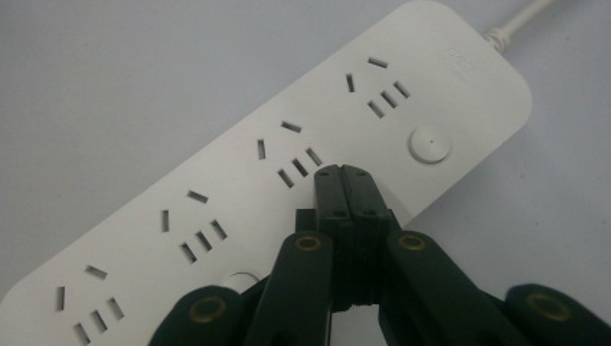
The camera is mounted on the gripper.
> Before I do anything, I need to know how wide the round button seen at column 430, row 140 is. Answer in cm. Number only.
1.4
> What depth does the camera see the round button seen at column 430, row 140 at in cm? Number only.
11.2
